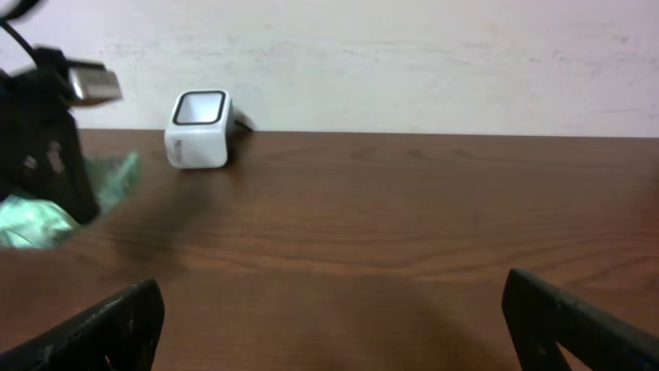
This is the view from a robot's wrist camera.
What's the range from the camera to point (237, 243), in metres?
About 0.359 m.
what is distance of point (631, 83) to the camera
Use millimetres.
Point (631, 83) sits about 523 mm away.
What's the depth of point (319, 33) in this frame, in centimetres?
52.2 cm from the camera.
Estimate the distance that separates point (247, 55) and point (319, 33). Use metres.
About 0.124 m, straight-line.
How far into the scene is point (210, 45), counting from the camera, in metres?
The camera is 0.545 m from point (210, 45).
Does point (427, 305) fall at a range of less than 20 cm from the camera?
No
